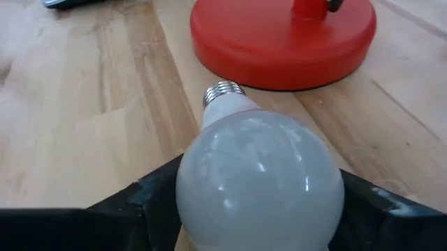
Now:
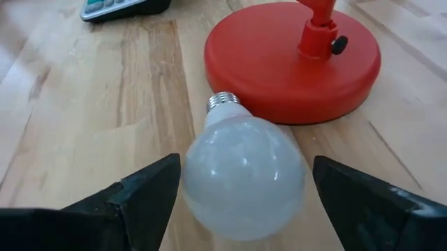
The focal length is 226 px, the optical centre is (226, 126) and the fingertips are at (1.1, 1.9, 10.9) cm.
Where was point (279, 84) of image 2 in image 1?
[274, 48]
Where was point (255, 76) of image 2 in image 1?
[249, 42]
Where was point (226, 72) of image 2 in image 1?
[218, 41]
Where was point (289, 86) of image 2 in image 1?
[285, 49]
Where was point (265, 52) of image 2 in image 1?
[255, 18]
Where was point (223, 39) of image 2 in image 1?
[208, 9]
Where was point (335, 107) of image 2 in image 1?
[336, 68]
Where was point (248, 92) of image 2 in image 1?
[243, 59]
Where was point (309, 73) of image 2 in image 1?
[305, 35]
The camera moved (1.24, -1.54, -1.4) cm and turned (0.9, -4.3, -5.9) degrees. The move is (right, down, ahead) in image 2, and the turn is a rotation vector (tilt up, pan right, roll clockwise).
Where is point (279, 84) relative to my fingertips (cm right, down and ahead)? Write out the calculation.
Match in image 1: (274, 48)
Lens distortion: small
Corrected for the turn = (274, 48) rotated by (-0.9, 4.3, 5.9) degrees = (299, 57)
Disparity in y = 57 - 84 = -27 px
Pixels from centre = 57 - 126 = -69 px
Depth = (focal length · move down - pixels from centre · move ahead) / disparity = (226 · (-1.54) - (-69) · (-1.4)) / (-27) = (-348.04 - 96.6) / (-27) = -444.64 / (-27) = 16.5 cm
Right of the camera = (x - centre x) · depth / focal length = (279 - 226) · 16.5 / 226 = 3.9 cm
Down from the camera = (y - centre y) · depth / focal length = (84 - 126) · 16.5 / 226 = -3.1 cm
Offset = (right, down, depth) - fingertips = (3.9, -3.1, 16.5) - (1.1, 1.9, 10.9) = (2.8, -5.0, 5.6) cm
Between the fingers? no
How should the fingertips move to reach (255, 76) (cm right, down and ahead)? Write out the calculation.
Match in image 1: (249, 42)
Lens distortion: small
Corrected for the turn = (249, 42) rotated by (-0.9, 4.3, 5.9) degrees = (275, 49)
Disparity in y = 49 - 76 = -27 px
Pixels from centre = 49 - 126 = -77 px
Depth = (focal length · move down - pixels from centre · move ahead) / disparity = (226 · (-1.54) - (-77) · (-1.4)) / (-27) = (-348.04 - 107.8) / (-27) = -455.84 / (-27) = 16.9 cm
Right of the camera = (x - centre x) · depth / focal length = (255 - 226) · 16.9 / 226 = 2.2 cm
Down from the camera = (y - centre y) · depth / focal length = (76 - 126) · 16.9 / 226 = -3.7 cm
Offset = (right, down, depth) - fingertips = (2.2, -3.7, 16.9) - (1.1, 1.9, 10.9) = (1.1, -5.6, 6.0) cm
Between the fingers? no
